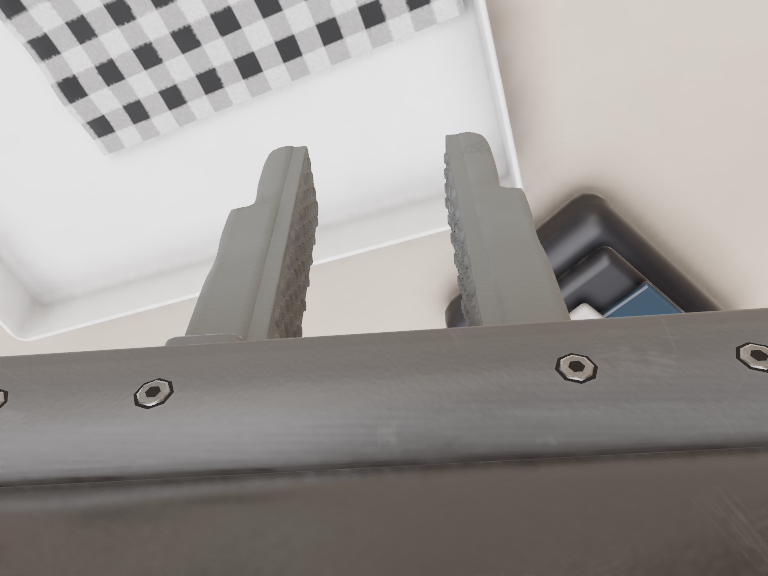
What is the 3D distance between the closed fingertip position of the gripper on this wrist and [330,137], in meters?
0.273

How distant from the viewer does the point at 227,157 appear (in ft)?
1.413

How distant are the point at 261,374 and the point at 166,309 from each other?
48.0 cm

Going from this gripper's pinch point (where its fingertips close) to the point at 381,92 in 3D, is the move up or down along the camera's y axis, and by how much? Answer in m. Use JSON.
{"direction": "up", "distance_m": 0.098}

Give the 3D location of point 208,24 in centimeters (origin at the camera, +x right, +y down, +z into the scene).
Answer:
(-10.6, -15.9, 37.1)

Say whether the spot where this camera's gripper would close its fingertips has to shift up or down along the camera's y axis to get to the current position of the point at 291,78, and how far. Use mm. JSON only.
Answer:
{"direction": "up", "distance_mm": 103}

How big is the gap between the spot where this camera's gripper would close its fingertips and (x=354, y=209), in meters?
0.298

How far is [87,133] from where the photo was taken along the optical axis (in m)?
0.419

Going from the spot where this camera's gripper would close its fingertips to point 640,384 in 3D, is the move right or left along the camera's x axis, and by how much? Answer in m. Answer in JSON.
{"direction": "right", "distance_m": 0.030}

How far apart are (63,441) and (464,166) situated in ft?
0.327

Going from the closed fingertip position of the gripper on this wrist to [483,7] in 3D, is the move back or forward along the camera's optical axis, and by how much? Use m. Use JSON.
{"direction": "forward", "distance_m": 0.165}

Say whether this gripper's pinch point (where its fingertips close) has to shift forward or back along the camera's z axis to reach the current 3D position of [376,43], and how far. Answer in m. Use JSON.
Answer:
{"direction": "forward", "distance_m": 0.216}

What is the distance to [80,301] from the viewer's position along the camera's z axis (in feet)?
1.621

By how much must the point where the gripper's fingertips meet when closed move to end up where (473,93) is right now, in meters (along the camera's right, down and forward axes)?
(0.060, -0.098, 0.241)

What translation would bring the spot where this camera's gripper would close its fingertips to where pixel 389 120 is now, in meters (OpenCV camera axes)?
(0.005, -0.083, 0.253)

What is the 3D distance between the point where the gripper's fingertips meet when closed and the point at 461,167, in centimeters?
2.9

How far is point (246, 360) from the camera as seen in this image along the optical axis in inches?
3.04

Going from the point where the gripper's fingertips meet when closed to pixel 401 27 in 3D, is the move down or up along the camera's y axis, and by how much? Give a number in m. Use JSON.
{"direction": "up", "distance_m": 0.128}

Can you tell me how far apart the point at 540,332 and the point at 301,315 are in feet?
0.207

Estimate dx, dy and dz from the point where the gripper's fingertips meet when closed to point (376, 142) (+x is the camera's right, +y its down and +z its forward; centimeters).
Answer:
(-0.4, -7.1, 26.3)
